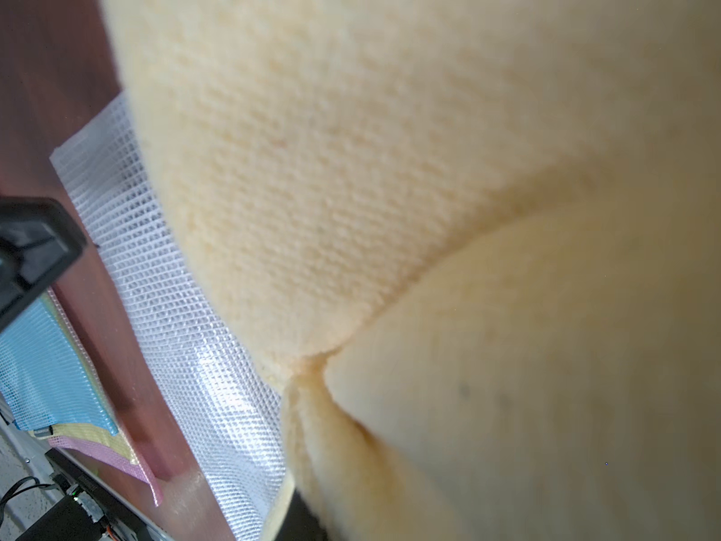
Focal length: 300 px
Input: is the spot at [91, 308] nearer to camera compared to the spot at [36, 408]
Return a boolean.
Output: True
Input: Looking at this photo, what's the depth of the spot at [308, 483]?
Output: 7.2 cm.
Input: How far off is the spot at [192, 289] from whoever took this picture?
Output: 11.1 cm.
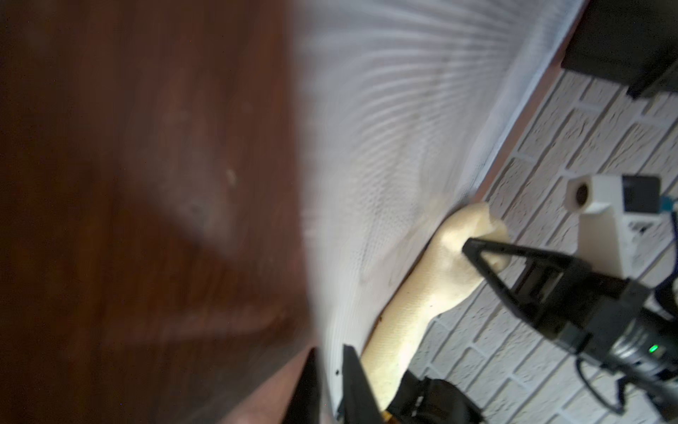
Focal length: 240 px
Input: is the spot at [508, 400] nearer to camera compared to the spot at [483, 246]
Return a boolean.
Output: False
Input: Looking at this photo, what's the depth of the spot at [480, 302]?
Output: 56.8 cm.
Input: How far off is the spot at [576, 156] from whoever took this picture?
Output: 47.1 cm.
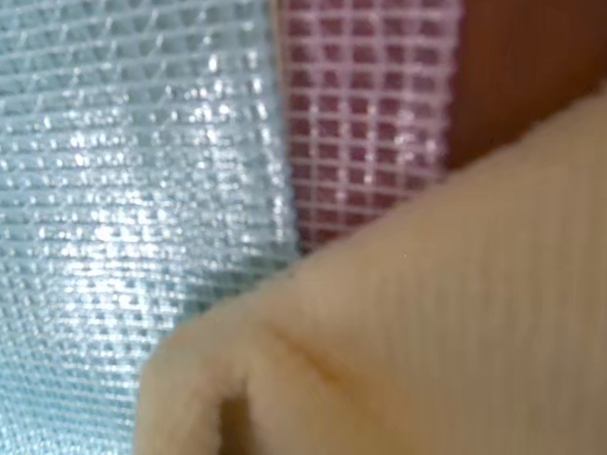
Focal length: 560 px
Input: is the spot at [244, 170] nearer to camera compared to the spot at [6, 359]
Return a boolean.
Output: True
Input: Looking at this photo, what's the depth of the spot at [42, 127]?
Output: 7.2 cm.
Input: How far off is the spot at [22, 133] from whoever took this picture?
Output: 7.3 cm.
